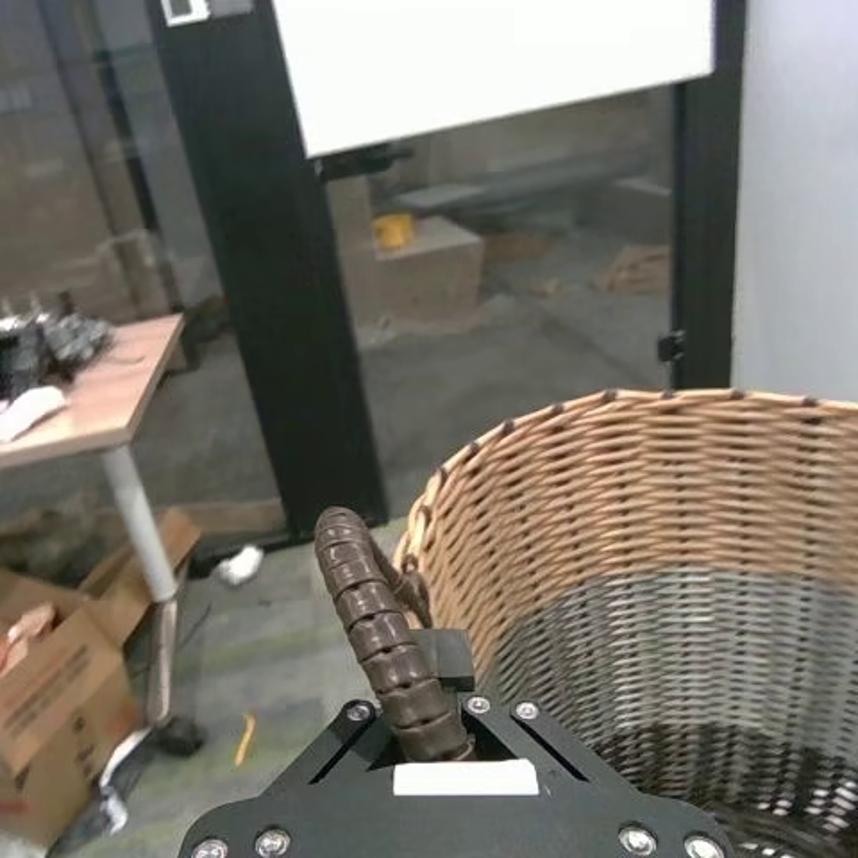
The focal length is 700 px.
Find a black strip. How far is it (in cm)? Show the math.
Location: (260, 192)
Endpoints: (220, 274), (335, 242)
Apparent span = √((335 - 220)² + (274 - 242)²) = 119 px
Physical span ≈ 28.8 cm
Depth = focal length × physical span / apparent span = 700 × 28.8 / 119 = 169.4 cm
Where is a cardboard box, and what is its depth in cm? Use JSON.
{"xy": [52, 719], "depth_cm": 124.7}
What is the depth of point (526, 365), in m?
1.97
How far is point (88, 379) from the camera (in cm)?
133.3
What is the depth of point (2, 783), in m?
1.19
